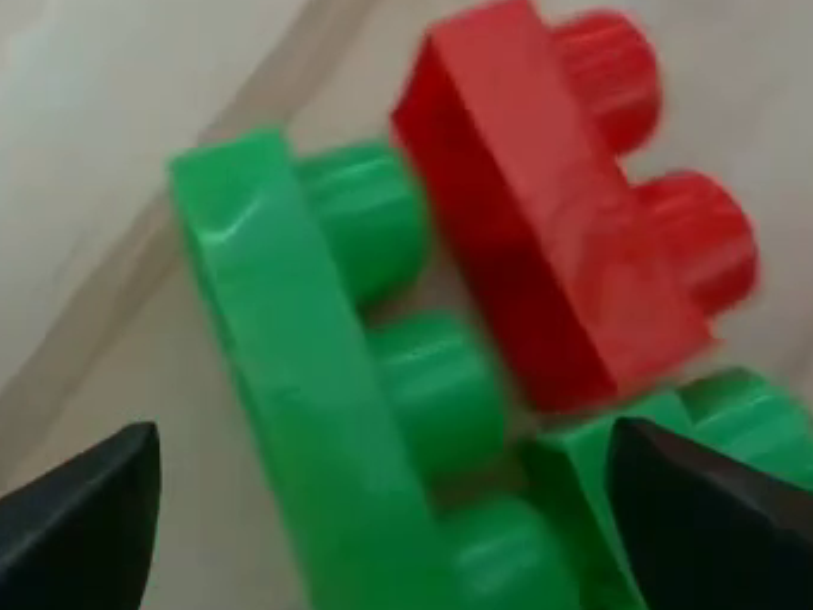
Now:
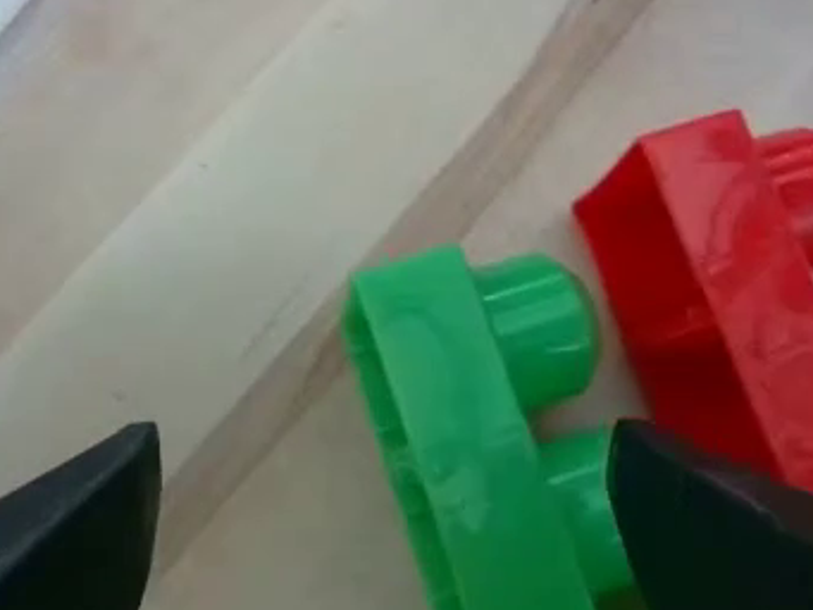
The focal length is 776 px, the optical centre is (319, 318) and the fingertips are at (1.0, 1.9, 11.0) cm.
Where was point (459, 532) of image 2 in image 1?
[292, 431]
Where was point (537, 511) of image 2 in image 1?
[365, 400]
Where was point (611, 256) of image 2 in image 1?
[425, 151]
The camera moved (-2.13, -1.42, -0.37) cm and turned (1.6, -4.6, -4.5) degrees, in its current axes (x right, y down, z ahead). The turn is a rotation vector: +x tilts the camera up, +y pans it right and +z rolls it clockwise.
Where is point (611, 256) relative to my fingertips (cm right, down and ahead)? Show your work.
Match in image 1: (425, 151)
Lens distortion: small
Without the rotation = (425, 151) rotated by (-1.6, 4.6, 4.5) degrees = (501, 183)
Disparity in x = 501 - 611 = -110 px
Pixels from centre = 501 - 319 = 182 px
Depth = (focal length * move right - pixels from centre * move ahead) / disparity = (776 * (-2.13) - 182 * (-0.37)) / (-110) = (-1652.88 - (-67.34)) / (-110) = -1585.54 / (-110) = 14.4 cm
Right of the camera = (x - centre x) * depth / focal length = (611 - 319) * 14.4 / 776 = 5.4 cm
Down from the camera = (y - centre y) * depth / focal length = (256 - 318) * 14.4 / 776 = -1.2 cm
Offset = (right, down, depth) - fingertips = (5.4, -1.2, 14.4) - (1.0, 1.9, 11.0) = (4.4, -3.1, 3.4) cm
Between the fingers? no
